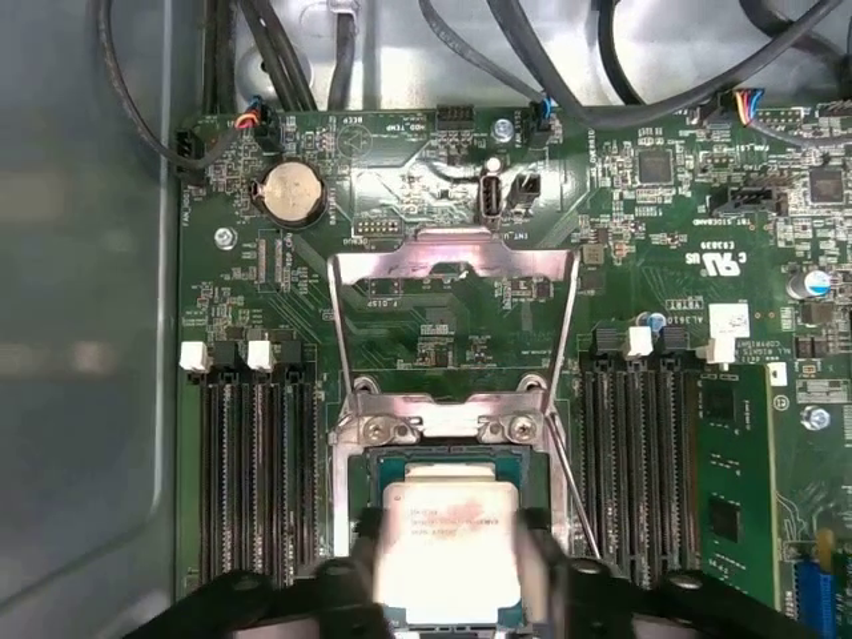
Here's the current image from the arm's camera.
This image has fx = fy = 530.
what's the camera-frame offset from the coin battery seen at (290, 196) to the cpu cover seen at (453, 245) (left/right, up/down, forward/back)? I need it in millimeters. Roughly is fine.

53 mm to the right, 16 mm down, 2 mm forward

Is the measured width of the coin battery above 11 mm?

Yep

